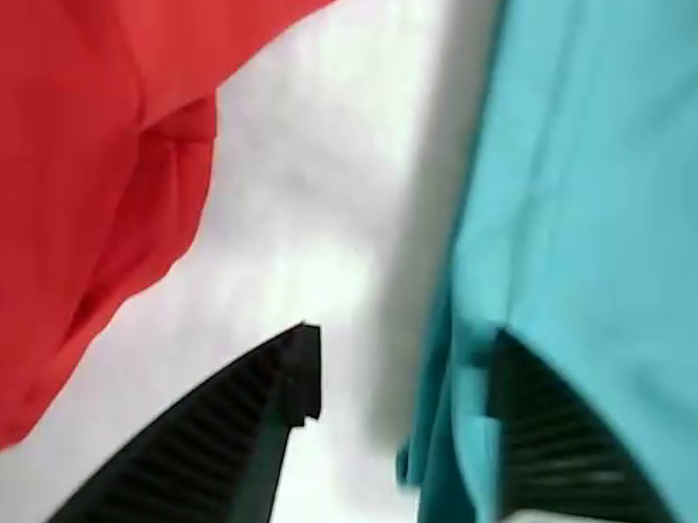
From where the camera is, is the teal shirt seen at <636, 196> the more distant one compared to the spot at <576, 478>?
yes
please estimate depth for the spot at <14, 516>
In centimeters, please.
It's about 16.1 centimeters away.
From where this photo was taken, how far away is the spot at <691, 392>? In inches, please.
About 5.7 inches from the camera.
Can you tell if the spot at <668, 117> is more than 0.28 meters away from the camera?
no
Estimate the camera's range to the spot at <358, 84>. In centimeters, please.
It's roughly 13.1 centimeters from the lens.
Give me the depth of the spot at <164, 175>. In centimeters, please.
That's 12.6 centimeters.
